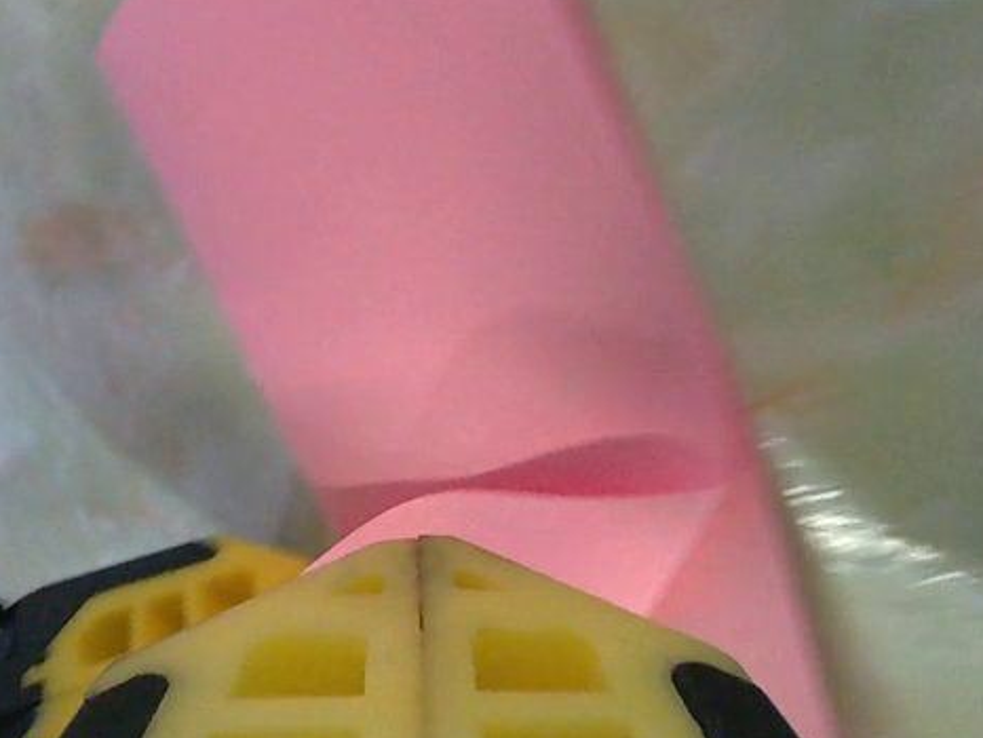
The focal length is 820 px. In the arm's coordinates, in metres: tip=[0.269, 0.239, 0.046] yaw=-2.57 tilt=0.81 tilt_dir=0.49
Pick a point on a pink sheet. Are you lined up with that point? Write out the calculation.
Pink sheet: pixel (359, 68)
Going straight down, the gripper lands at: (593, 453)
Error right in the picture: about -0.044 m
Error up in the picture: about 0.050 m
Picture right, in the arm's axes = (cos(yaw), sin(yaw)) = (cos(-2.57), sin(-2.57)) = (-0.841, -0.541)
Picture up, in the arm's axes = (-sin(yaw), cos(yaw)) = (0.541, -0.841)
Move = error right * picture right + error up * picture up = -0.044 * (-0.841, -0.541) + 0.050 * (0.541, -0.841) = (0.064, -0.018) m
Target = tip + move = (0.269, 0.239) + (0.064, -0.018) = (0.333, 0.221) m
Distance to move = sqrt(0.064^2 + (-0.018)^2) = 0.066 m
Lined up (within 0.02 m)? 0.066 >= 0.02, so no
